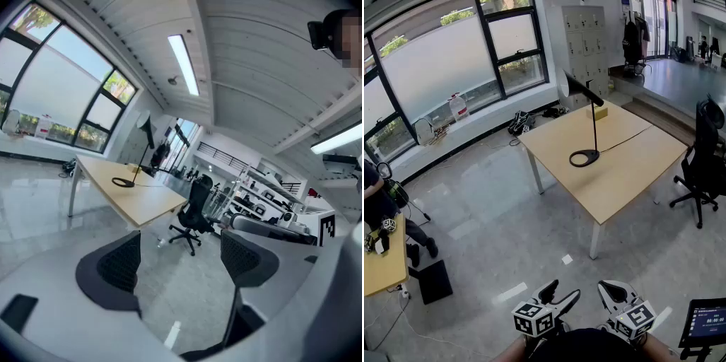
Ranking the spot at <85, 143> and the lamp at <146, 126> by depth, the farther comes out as the spot at <85, 143>.
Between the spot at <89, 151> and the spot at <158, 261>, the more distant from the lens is the spot at <89, 151>.
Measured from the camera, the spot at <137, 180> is 3.6 ft away.
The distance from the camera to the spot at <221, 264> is 4.7 ft.
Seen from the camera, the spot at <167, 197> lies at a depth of 3.7 ft.
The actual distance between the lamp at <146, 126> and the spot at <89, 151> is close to 8.8 ft.
